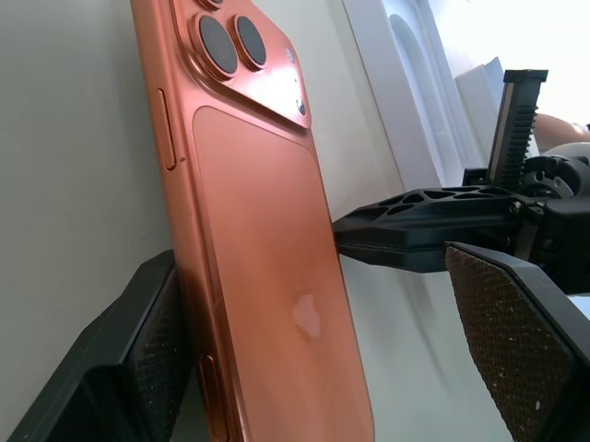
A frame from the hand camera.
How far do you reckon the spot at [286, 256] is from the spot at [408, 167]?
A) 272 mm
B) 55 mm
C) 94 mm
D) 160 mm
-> D
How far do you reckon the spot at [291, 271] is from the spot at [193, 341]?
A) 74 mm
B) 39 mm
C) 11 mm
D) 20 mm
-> B
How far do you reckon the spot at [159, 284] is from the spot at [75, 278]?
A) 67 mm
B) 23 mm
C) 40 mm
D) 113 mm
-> B
